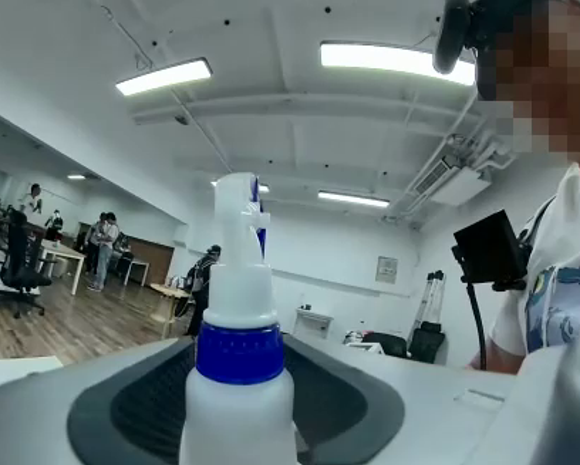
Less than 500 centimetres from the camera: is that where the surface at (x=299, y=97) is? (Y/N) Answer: Y
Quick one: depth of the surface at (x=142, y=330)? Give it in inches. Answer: 92.2 inches
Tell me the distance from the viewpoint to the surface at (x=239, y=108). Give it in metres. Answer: 2.684 metres
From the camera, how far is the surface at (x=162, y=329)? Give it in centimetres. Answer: 268.7 centimetres
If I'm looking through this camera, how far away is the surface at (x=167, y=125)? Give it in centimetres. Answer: 320.0 centimetres
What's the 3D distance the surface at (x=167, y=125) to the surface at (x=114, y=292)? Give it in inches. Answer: 139.6 inches
